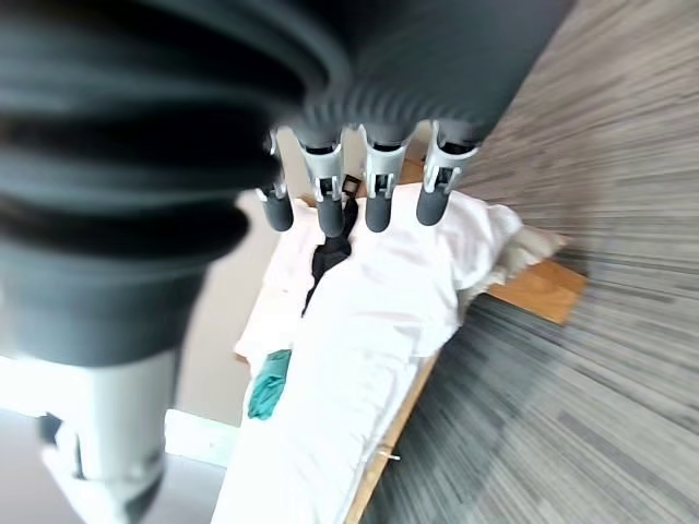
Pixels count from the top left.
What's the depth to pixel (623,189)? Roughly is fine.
33 inches
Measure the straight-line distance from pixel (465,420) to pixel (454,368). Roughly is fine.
7 inches
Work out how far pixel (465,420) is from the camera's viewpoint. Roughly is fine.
41 inches
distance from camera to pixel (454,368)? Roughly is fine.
46 inches
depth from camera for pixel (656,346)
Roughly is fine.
25 inches
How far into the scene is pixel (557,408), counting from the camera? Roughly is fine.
31 inches
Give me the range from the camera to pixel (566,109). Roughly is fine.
46 inches
